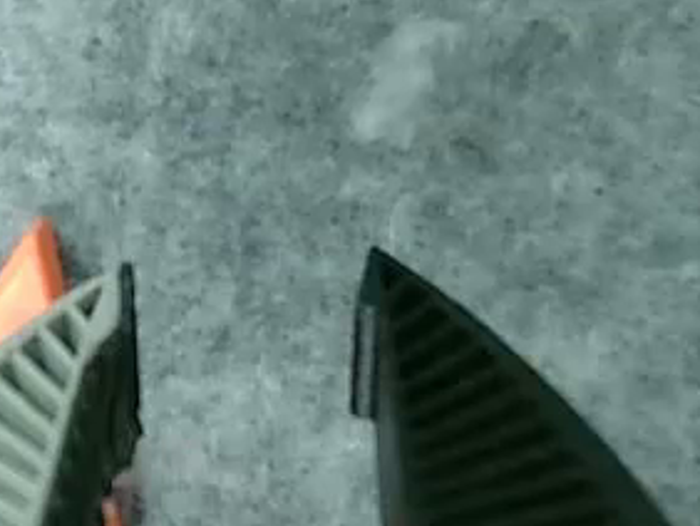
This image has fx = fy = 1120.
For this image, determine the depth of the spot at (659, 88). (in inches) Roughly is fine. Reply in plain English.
The camera is 5 inches from the spot at (659, 88).
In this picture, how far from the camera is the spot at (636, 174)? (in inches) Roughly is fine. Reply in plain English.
It's roughly 6 inches from the lens.
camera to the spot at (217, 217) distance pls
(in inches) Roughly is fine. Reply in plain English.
5 inches.
